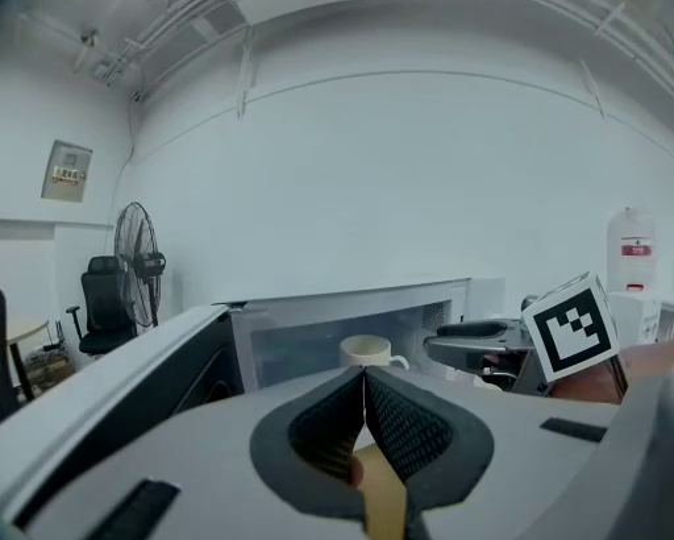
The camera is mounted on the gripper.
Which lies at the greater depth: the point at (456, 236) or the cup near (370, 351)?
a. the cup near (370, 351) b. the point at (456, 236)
b.
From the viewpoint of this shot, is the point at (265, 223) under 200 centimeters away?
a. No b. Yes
b.
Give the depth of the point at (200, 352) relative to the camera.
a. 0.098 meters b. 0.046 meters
a.
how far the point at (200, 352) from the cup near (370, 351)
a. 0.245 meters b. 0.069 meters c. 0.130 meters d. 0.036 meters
a.
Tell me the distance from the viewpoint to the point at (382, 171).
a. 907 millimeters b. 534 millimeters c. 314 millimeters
a.
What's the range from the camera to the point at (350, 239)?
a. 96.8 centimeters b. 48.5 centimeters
a.
